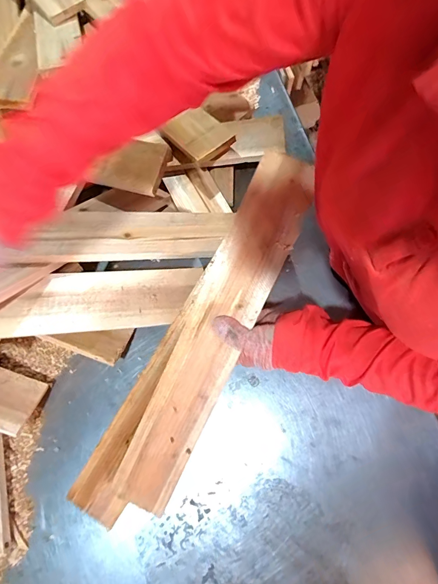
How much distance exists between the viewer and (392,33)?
6.94 inches

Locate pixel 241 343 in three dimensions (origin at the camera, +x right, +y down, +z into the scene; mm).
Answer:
(26, 60, 387)

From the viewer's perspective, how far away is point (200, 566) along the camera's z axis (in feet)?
1.529

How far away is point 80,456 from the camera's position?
1.683 feet

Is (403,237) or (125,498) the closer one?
(403,237)

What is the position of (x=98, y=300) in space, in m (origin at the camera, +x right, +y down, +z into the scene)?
(-0.161, 0.011, 0.439)

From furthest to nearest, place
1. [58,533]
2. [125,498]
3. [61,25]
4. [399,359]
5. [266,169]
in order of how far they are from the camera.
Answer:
[61,25] > [58,533] > [125,498] > [266,169] > [399,359]

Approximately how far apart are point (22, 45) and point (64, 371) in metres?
0.587

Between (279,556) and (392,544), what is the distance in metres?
0.160

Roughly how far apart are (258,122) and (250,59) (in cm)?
33.4

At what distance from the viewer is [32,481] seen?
0.504 m

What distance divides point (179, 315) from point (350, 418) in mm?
315

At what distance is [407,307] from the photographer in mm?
244

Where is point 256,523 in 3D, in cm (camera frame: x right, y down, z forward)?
(5.4, 33.3, 48.0)

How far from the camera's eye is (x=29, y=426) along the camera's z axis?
1.703 feet

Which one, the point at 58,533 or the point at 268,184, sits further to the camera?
the point at 58,533

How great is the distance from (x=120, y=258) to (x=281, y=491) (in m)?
0.413

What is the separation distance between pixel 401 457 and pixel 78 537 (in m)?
0.485

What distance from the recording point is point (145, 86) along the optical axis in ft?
0.918

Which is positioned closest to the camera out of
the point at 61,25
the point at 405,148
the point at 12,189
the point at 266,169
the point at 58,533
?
the point at 405,148

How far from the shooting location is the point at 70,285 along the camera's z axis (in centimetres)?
43.5

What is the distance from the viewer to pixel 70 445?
0.518 m

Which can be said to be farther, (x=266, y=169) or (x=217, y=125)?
(x=217, y=125)
